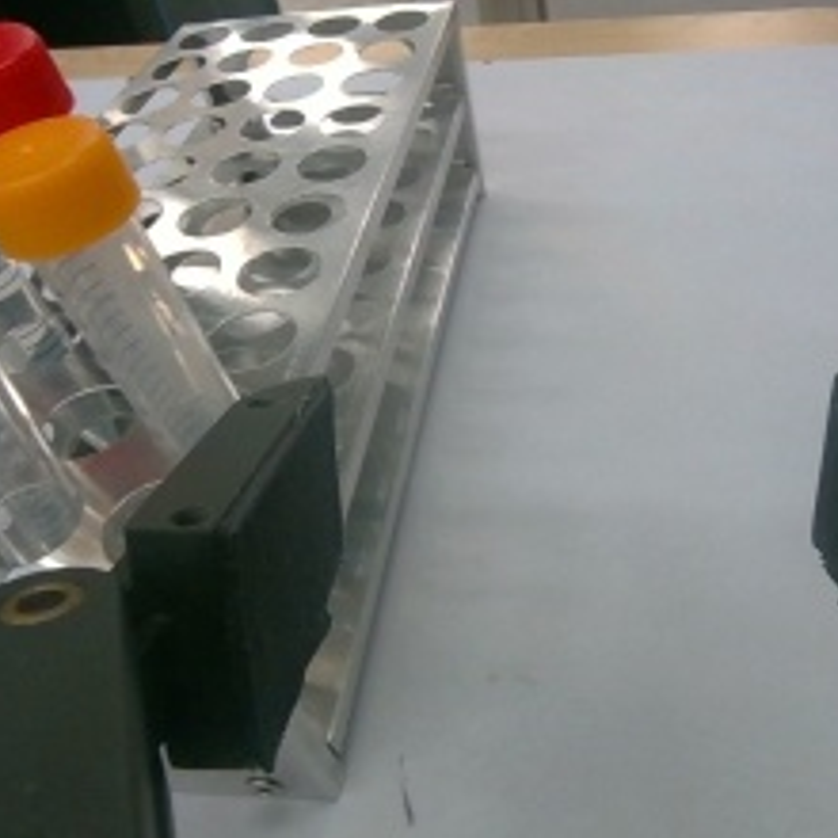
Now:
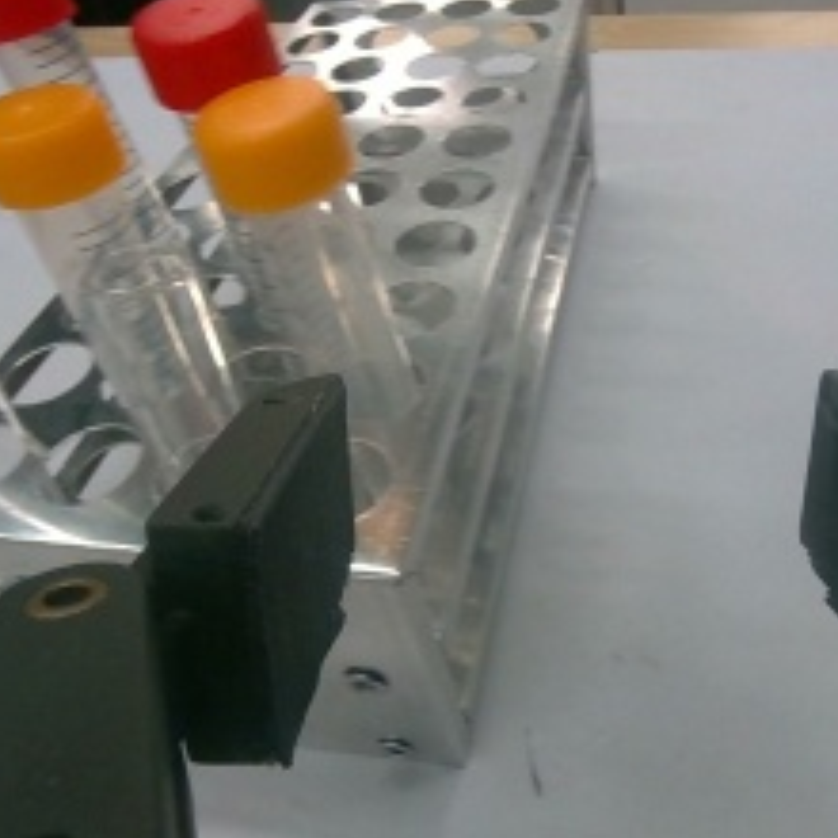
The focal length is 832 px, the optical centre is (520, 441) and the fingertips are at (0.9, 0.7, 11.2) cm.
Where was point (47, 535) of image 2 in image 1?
out of view
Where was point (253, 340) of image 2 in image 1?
[67, 387]
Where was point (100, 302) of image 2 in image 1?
out of view
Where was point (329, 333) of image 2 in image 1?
[150, 374]
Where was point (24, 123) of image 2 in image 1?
out of view
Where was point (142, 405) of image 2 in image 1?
out of view
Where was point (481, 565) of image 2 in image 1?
[352, 591]
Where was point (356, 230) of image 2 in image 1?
[160, 268]
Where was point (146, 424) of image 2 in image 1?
out of view
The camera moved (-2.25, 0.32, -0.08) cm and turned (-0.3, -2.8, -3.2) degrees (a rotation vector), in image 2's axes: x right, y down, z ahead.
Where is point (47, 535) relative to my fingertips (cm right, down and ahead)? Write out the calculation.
Same point in image 1: out of view, so can't triangulate
Estimated depth ≈ 14.1 cm
Right of the camera = (x - centre x) · depth / focal length = (47 - 520) · 14.1 / 832 = -8.0 cm
Down from the camera = (y - centre y) · depth / focal length = (535 - 441) · 14.1 / 832 = 1.6 cm
Offset = (right, down, depth) - fingertips = (-8.0, 1.6, 14.1) - (0.9, 0.7, 11.2) = (-8.9, 0.9, 2.9) cm
Would closing now pinch that exact spot? no
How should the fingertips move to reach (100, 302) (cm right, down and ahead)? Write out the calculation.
Same point in image 1: out of view, so can't triangulate
Estimated depth ≈ 13.6 cm
Right of the camera = (x - centre x) · depth / focal length = (100 - 520) · 13.6 / 832 = -6.9 cm
Down from the camera = (y - centre y) · depth / focal length = (302 - 441) · 13.6 / 832 = -2.3 cm
Offset = (right, down, depth) - fingertips = (-6.9, -2.3, 13.6) - (0.9, 0.7, 11.2) = (-7.8, -3.0, 2.4) cm
Would closing now pinch that exact spot? no
